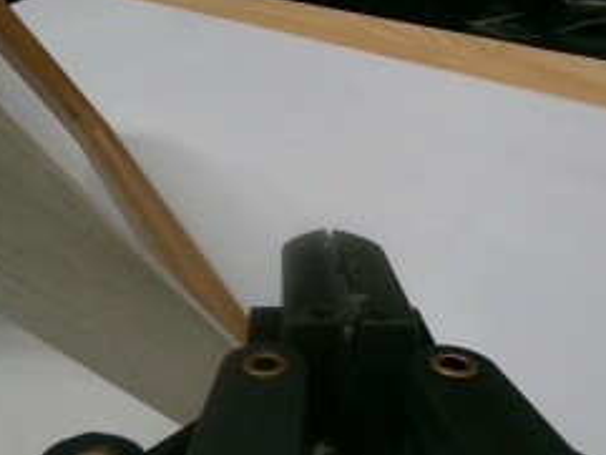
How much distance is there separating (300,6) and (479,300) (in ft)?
1.271

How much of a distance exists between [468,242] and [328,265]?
0.155m

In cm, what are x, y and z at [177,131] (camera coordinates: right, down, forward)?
(-7.5, -5.7, 32.6)

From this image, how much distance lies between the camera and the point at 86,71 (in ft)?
1.318

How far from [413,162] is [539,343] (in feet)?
0.390

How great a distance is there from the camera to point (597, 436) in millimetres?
170

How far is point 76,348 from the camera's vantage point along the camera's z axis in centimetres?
9.2

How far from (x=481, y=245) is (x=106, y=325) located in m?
0.182

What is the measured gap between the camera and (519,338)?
0.199 m

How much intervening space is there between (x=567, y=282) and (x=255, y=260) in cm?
12.6

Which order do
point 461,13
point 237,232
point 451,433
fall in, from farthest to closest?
point 461,13 → point 237,232 → point 451,433

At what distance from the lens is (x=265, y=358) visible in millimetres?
74

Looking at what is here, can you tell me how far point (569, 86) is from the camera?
1.214 ft

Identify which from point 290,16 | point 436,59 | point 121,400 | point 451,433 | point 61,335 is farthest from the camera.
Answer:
point 290,16

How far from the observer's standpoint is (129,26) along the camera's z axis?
0.464 metres

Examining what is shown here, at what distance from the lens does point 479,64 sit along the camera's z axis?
0.404 metres

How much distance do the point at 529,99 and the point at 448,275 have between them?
0.505ft

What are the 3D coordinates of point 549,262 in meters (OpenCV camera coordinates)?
(0.099, 0.014, 0.226)

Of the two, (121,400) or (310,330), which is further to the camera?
(121,400)

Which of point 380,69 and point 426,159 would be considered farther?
point 380,69

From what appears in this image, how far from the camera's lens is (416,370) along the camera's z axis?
0.072 m

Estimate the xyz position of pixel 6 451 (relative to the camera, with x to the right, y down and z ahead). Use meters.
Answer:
(-0.101, 0.076, 0.176)
